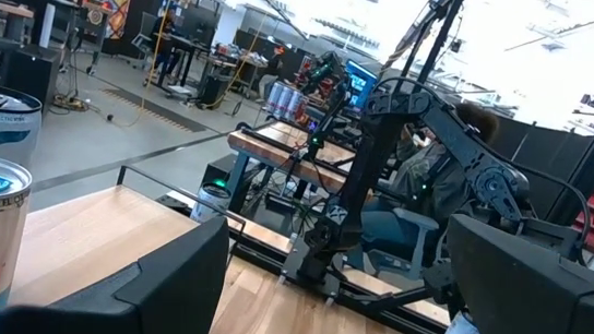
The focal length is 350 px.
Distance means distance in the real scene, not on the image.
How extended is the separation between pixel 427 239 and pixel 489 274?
6.924 ft

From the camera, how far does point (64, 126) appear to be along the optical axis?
3249 mm

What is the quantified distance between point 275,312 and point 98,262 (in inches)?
13.78

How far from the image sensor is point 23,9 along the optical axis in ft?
10.309

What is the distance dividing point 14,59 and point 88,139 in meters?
0.825

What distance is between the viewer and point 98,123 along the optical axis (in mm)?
3640

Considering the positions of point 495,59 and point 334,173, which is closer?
point 334,173

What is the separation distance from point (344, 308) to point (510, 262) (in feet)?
2.310

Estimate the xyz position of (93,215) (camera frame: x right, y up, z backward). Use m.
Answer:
(-0.251, -0.060, -0.439)

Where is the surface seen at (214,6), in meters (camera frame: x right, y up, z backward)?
(-1.209, 2.366, -5.247)

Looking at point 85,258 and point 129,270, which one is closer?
point 129,270

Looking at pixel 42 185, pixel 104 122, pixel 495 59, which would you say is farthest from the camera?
pixel 495 59

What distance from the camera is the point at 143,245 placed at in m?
0.422

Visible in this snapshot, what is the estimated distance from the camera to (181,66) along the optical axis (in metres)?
5.604

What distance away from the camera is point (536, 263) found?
7.1cm

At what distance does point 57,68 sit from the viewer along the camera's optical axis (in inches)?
126.69

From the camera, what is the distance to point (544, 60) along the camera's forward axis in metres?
4.050

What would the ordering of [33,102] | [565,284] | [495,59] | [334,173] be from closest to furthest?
1. [565,284]
2. [33,102]
3. [334,173]
4. [495,59]

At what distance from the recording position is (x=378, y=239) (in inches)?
83.03

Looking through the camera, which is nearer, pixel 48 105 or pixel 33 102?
pixel 33 102

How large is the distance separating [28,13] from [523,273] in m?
4.169

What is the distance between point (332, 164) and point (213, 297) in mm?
1813

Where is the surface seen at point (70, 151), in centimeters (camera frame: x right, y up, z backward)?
(-179.8, 12.5, -283.0)
